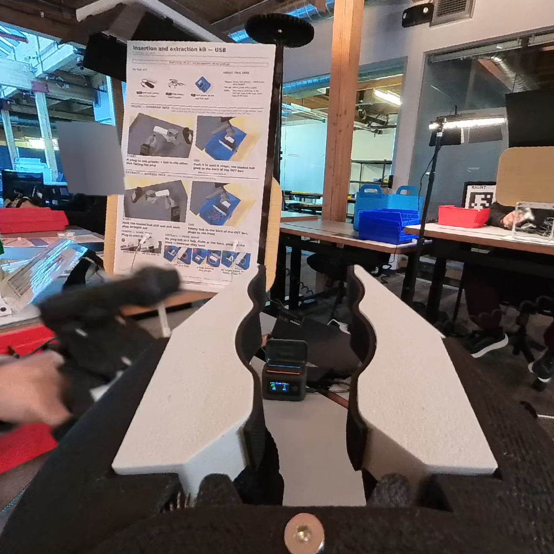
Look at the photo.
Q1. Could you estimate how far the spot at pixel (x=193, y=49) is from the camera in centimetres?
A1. 66.8

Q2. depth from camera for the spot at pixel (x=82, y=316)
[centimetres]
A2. 28.7

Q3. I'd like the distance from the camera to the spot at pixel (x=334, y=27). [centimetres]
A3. 286.8

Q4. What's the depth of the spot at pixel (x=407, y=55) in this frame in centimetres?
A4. 373.2

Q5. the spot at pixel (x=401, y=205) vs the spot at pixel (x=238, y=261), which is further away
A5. spot at pixel (x=401, y=205)

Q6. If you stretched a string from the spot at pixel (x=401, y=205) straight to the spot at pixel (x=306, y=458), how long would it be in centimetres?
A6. 209.5

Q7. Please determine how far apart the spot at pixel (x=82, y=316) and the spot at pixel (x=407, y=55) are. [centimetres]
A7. 449.2

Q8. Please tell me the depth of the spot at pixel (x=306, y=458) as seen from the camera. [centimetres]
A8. 45.2

